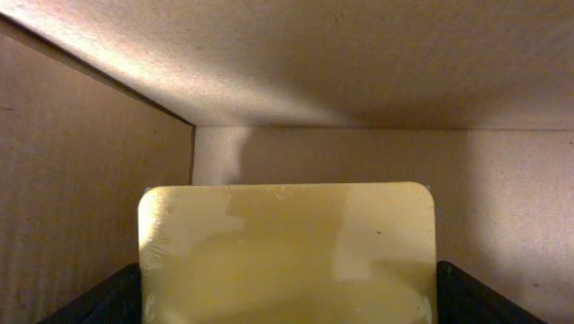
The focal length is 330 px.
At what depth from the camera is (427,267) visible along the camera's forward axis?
8.6 cm

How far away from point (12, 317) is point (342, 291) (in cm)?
7.7

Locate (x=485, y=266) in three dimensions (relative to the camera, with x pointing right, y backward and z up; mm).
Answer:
(76, -127, -40)

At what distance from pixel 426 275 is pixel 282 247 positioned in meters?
0.038

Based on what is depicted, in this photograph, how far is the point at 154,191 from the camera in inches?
3.55

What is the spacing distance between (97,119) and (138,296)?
0.173ft

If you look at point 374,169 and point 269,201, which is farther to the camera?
point 374,169

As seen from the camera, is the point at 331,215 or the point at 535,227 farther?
the point at 535,227

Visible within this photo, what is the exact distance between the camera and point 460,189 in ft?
0.434

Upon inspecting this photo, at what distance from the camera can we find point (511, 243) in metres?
0.127

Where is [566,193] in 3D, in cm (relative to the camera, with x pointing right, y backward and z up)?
(10.6, -12.6, -1.2)

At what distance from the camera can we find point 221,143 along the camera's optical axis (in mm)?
151

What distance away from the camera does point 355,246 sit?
8.7 centimetres

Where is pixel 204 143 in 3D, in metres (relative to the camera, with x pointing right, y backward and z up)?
(-0.038, -0.152, 0.008)

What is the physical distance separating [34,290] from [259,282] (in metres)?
0.054

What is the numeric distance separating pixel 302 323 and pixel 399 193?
0.042m

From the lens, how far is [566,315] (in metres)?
0.121

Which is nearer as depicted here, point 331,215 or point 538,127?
point 331,215

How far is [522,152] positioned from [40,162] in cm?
16.1

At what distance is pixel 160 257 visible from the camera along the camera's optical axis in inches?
3.45

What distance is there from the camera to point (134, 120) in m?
0.113
